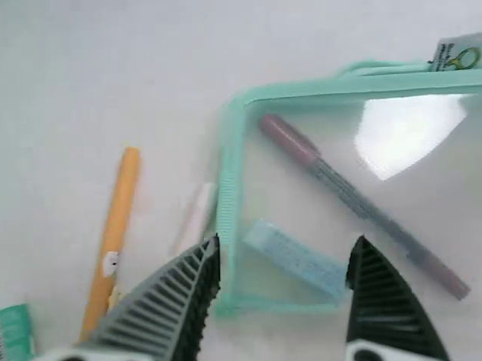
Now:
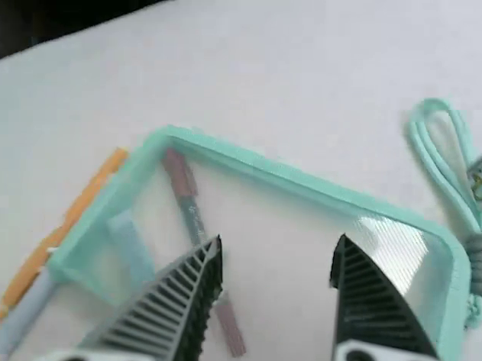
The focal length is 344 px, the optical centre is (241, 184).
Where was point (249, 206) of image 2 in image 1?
[170, 176]
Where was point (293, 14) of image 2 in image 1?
out of view
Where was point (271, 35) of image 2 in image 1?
out of view
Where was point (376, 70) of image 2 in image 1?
out of view
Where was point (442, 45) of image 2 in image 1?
out of view
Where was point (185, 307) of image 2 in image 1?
on the gripper
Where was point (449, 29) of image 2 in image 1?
out of view
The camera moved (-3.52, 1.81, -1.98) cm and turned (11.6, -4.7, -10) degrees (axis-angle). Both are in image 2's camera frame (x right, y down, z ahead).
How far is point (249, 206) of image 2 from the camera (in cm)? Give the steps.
Match in image 1: (170, 176)
Lens distortion: small
Without the rotation = (170, 176) rotated by (-11.6, 4.7, 10) degrees = (195, 236)
Shift in x = 195 - 249 = -54 px
Pixels from centre = 195 - 241 = -46 px
Depth = (focal length · move right - pixels from centre · move ahead) / shift = (344 · (-3.52) - (-46) · (-1.98)) / (-54) = (-1210.88 - 91.08) / (-54) = -1301.96 / (-54) = 24.1 cm
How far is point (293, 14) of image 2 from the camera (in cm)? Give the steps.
Match in image 1: out of view, so can't triangulate
Estimated depth ≈ 33.1 cm
